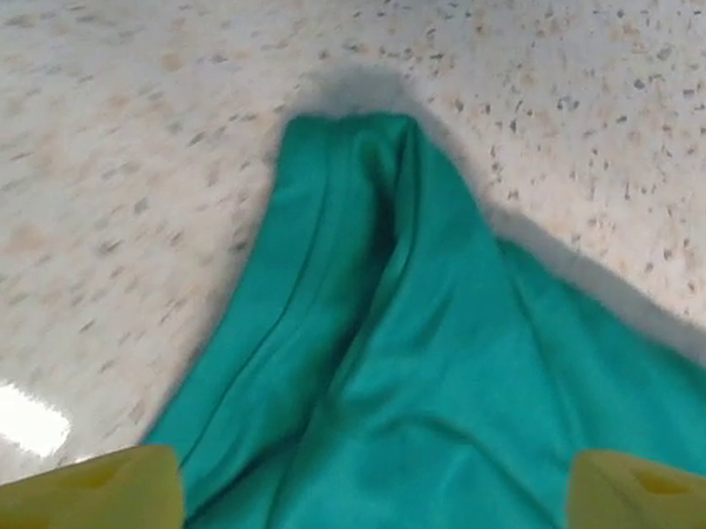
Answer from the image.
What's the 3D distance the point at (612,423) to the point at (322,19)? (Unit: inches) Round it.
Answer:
Estimated: 6 inches.
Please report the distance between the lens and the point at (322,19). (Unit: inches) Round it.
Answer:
The depth is 7 inches.
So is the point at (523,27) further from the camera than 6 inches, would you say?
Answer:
yes
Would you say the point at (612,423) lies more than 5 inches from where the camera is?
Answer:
yes
